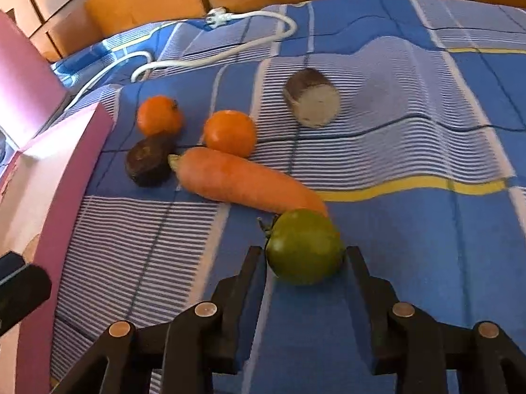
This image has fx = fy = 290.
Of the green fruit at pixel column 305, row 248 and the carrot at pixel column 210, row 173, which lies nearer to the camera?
It's the green fruit.
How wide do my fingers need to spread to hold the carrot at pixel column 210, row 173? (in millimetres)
Probably around 23 millimetres.
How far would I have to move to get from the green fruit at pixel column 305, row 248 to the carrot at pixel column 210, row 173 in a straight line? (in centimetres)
Best guess: 7.4 centimetres.
